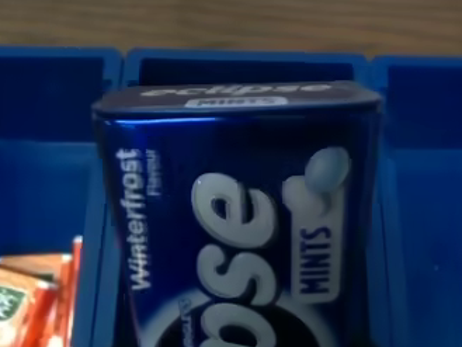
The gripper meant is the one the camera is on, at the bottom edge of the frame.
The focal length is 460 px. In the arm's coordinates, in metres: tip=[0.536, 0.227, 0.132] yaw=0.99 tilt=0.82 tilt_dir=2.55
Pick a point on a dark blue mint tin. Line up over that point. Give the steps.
Dark blue mint tin: pixel (238, 257)
Where the gripper would land: (258, 332)
Offset right in the picture ≈ -0.003 m
Offset up in the picture ≈ 0.009 m
Picture right, in the arm's axes = (cos(yaw), sin(yaw)) = (cos(0.99), sin(0.99)) = (0.549, 0.836)
Picture up, in the arm's axes = (-sin(yaw), cos(yaw)) = (-0.836, 0.549)
Move = offset right × picture right + offset up × picture up = -0.003 × (0.549, 0.836) + 0.009 × (-0.836, 0.549) = (-0.009, 0.002) m
Goal = tip + move = (0.536, 0.227) + (-0.009, 0.002) = (0.527, 0.229) m
Distance to move = √((-0.009)² + 0.002²) = 0.009 m
Lined up before the move (within 0.02 m)? 0.009 < 0.02, so yes
